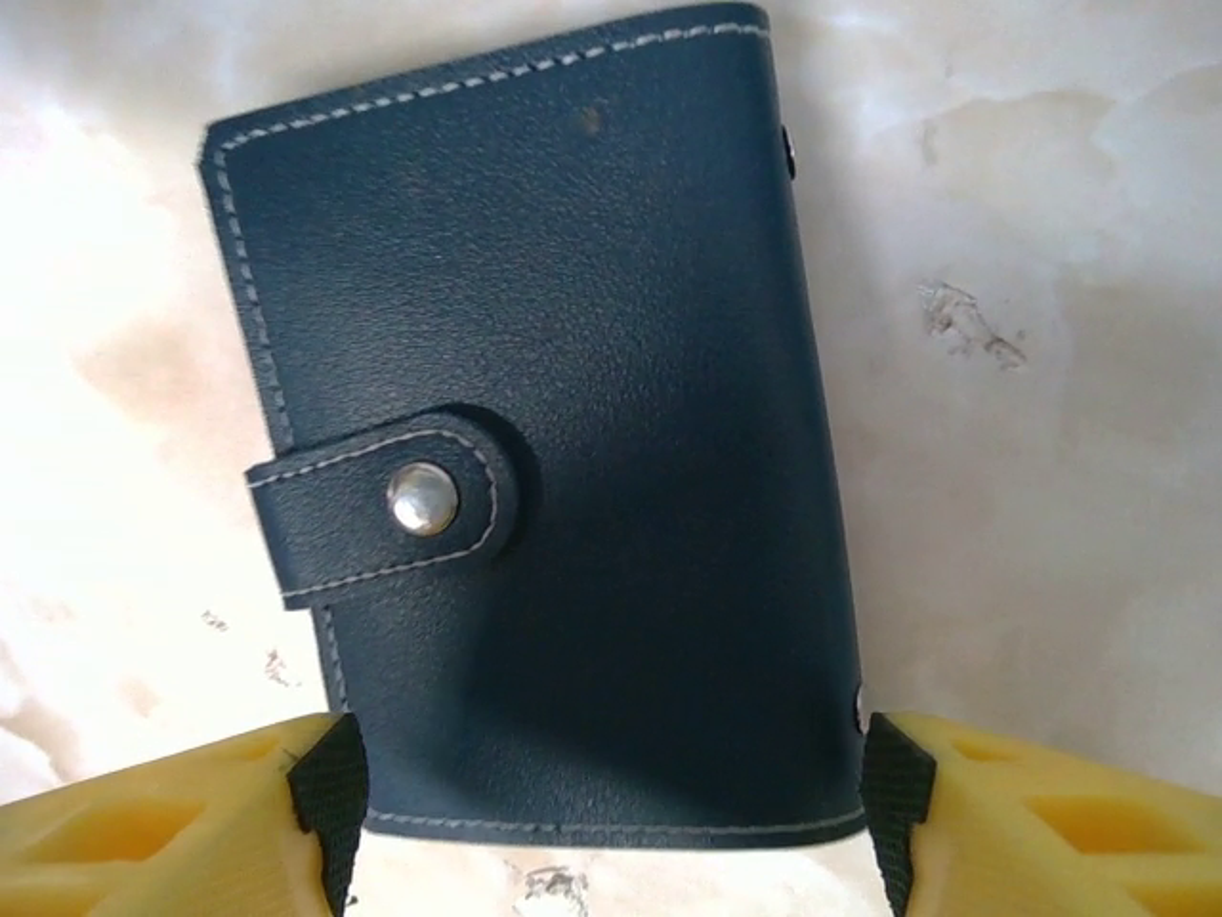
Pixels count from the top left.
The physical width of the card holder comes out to 79 mm.
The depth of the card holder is 98 mm.
